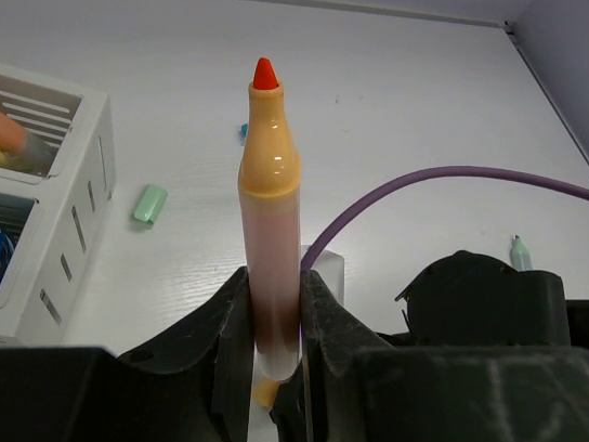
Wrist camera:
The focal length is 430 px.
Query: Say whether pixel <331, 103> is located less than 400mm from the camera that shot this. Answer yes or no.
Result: No.
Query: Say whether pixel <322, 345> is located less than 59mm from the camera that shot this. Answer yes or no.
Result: No.
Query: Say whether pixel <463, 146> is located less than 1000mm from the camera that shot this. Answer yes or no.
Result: Yes.
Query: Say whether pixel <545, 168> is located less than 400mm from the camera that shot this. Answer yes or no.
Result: No.
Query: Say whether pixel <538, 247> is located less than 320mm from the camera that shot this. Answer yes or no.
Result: No.
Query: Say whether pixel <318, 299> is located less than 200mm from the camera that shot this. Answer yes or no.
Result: Yes.
